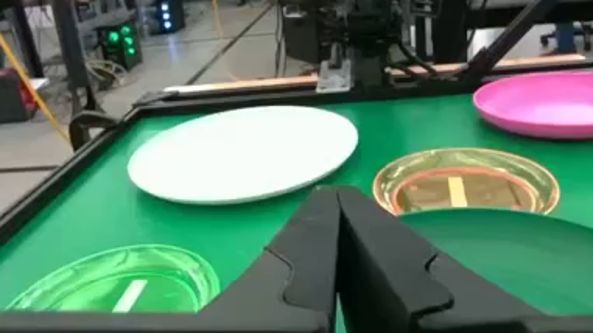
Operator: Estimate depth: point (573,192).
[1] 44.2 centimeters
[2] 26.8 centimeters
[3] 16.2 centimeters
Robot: 1
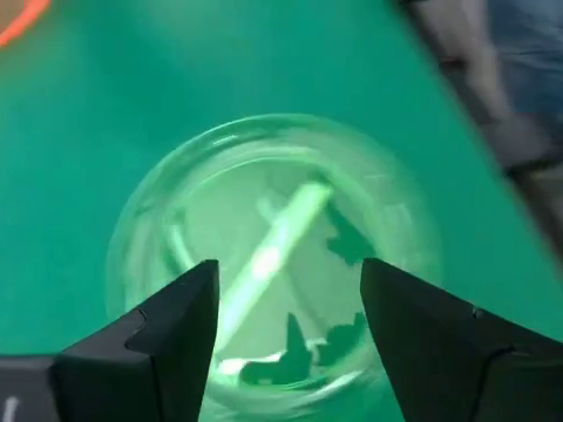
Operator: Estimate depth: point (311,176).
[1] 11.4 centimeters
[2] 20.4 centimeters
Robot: 2
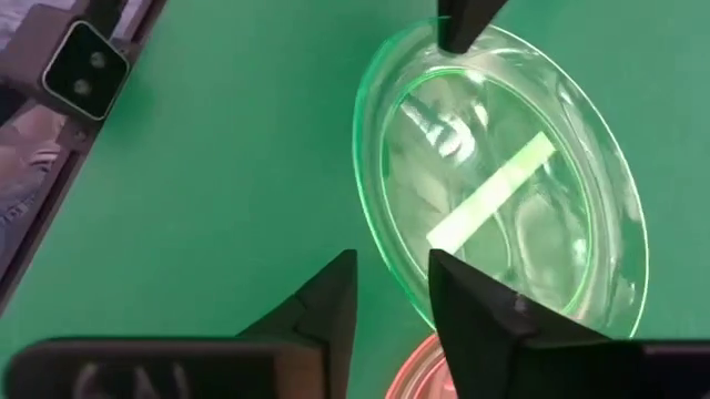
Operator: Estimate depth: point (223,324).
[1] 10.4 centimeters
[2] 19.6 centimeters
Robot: 2
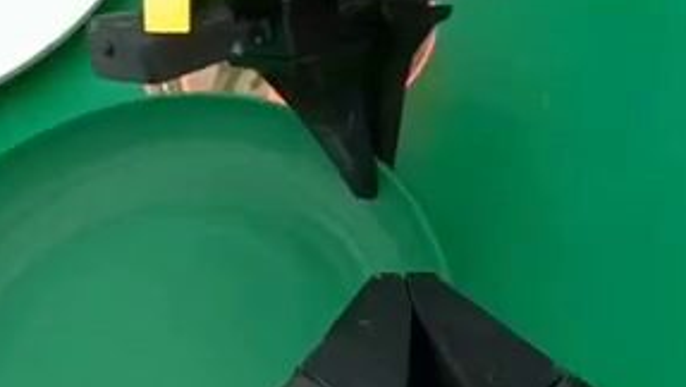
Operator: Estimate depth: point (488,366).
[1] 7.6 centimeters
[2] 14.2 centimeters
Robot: 1
